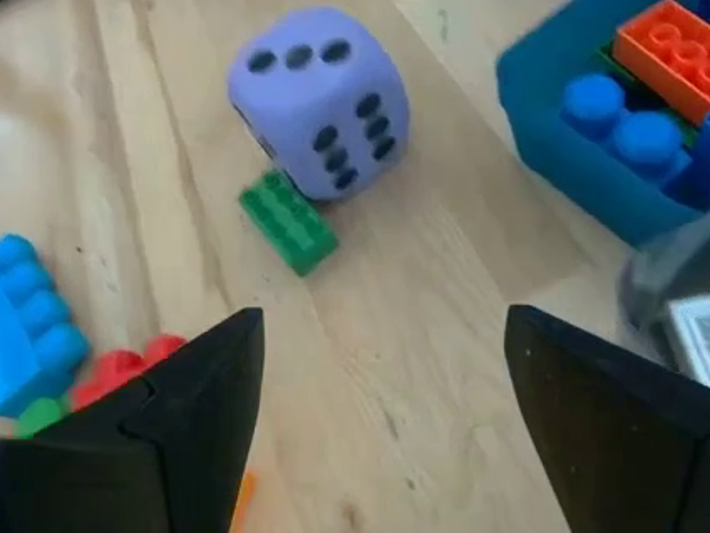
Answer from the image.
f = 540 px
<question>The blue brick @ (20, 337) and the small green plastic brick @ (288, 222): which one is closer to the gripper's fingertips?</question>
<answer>the small green plastic brick</answer>
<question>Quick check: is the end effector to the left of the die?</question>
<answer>nope</answer>
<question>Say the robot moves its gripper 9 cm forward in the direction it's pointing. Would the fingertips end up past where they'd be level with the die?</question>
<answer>nope</answer>
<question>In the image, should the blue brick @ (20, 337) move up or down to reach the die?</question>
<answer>up</answer>
